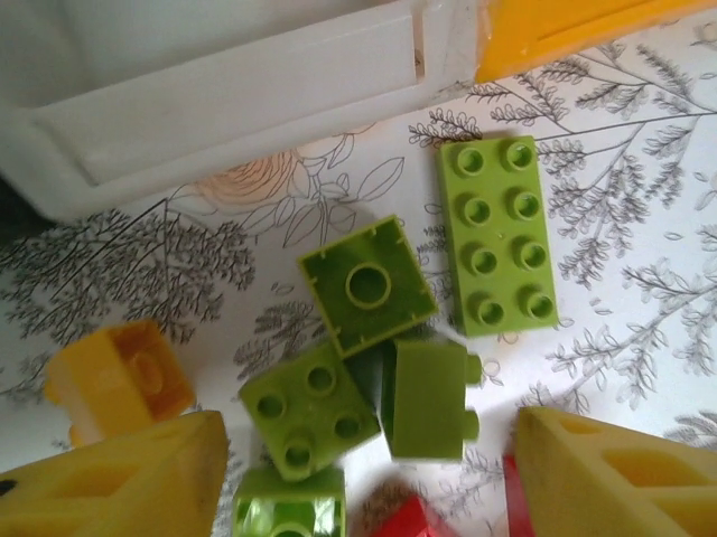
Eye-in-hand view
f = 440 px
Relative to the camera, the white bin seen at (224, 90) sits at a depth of 4 in.
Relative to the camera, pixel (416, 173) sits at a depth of 6 in.
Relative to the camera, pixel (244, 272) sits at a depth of 6 in.
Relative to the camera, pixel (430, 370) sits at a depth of 5 in.
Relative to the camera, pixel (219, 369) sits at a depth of 6 in.
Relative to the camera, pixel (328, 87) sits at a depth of 4 in.
